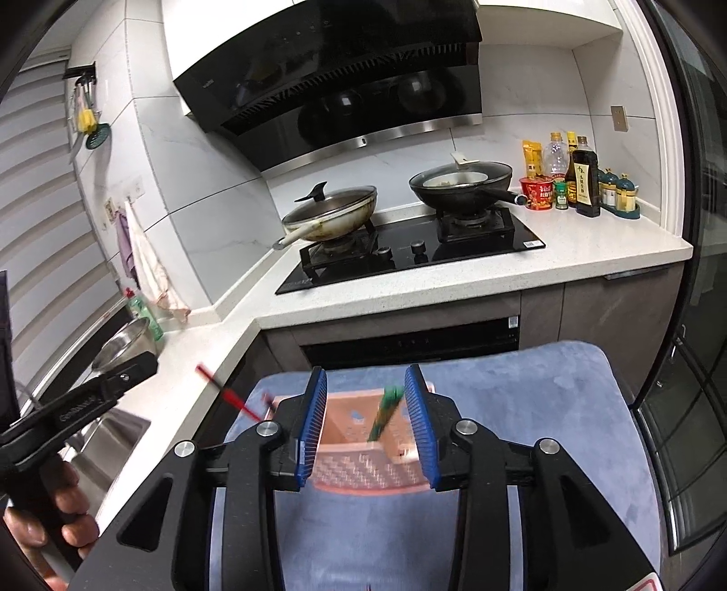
The scene depth at point x=373, y=202 is 828 mm.
With point x=149, y=429 set to zero depth, point x=409, y=189 sits at 608 mm.
The straight-line distance between point x=324, y=289 and point x=149, y=429 is 564 mm.
A straight line from point x=396, y=260 to point x=409, y=189 would be 446 mm long.
From the lens, point x=324, y=289 is about 740 mm away.
